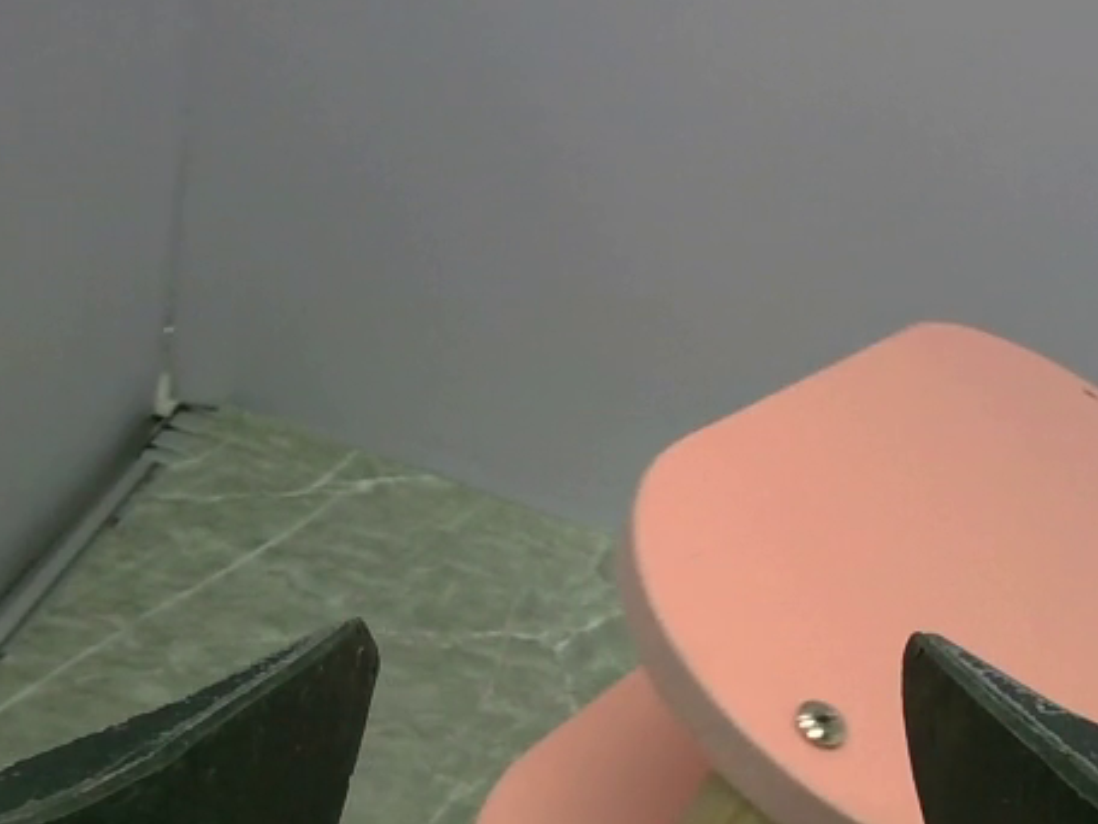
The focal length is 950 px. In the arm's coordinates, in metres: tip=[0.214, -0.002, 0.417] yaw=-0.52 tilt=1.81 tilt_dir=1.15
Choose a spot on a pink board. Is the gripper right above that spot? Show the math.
Pink board: pixel (945, 483)
Going straight down, the gripper lands at: (541, 818)
Gap right in the image ~ 0.131 m
Gap up in the image ~ 0.187 m
Image right, in the arm's axes = (cos(yaw), sin(yaw)) = (cos(-0.52), sin(-0.52)) = (0.868, -0.497)
Image up, in the arm's axes = (-sin(yaw), cos(yaw)) = (0.497, 0.868)
Move = gap right * image right + gap up * image up = 0.131 * (0.868, -0.497) + 0.187 * (0.497, 0.868) = (0.207, 0.097) m
New position = tip + move = (0.214, -0.002) + (0.207, 0.097) = (0.421, 0.095) m
Length of the move = sqrt(0.207**2 + 0.097**2) = 0.229 m
Lined up (within 0.02 m)? 0.229 >= 0.02, so no
